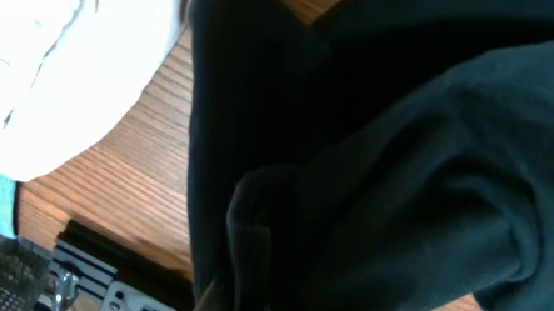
(1) What's the camera depth reading for pixel <210, 297> in inches? Tell me briefly.
Solution: Looks like 2.9 in.
(2) Pixel <89, 292> vs pixel <367, 0>: is the first one nearer the camera?
Solution: No
(3) Pixel <165, 4> and pixel <158, 154>: how much farther off is the second one in inches? Tell me briefly.
Solution: Around 2.9 in, I think.
(4) Estimate the distance from the camera to pixel <159, 79>. I need it in inches. Tell me briefly.
Solution: Roughly 8.4 in from the viewpoint.
(5) What is the true 3D distance from pixel <164, 251> to pixel <210, 297> in inches? Tell me briefly.
Solution: Roughly 9.7 in.
(6) How far is pixel <164, 251> from me, looking through this camera in inches? Tell me briefly.
Solution: 11.9 in from the camera.
